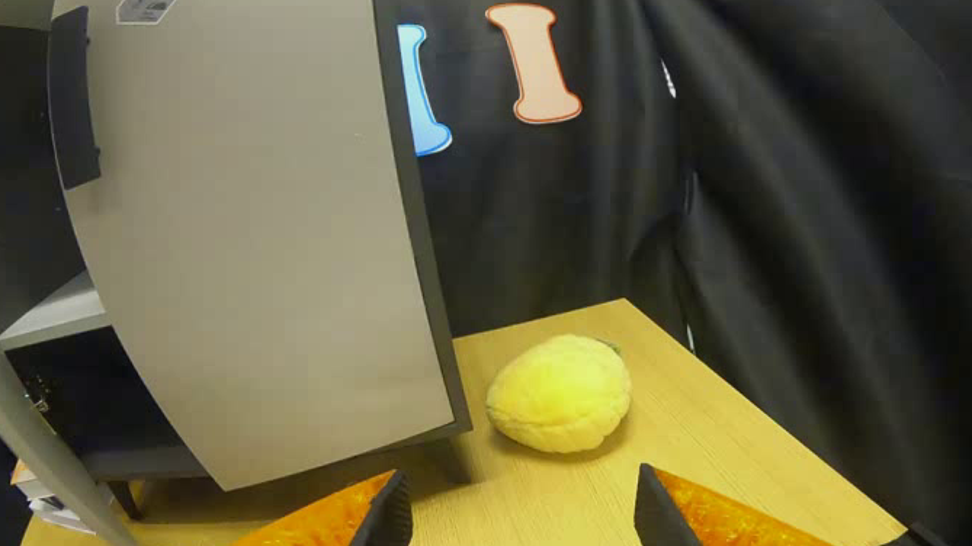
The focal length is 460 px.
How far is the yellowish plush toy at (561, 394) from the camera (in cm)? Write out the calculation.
Actual size ≈ 16.7 cm
Edges: (488, 394), (629, 394)
Apparent size = 629 - 488 = 141 px
Depth = focal length × actual size / apparent size = 460 × 16.7 / 141 = 54.5 cm
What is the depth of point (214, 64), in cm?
22.5
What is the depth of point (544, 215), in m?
0.874
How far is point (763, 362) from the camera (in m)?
0.803
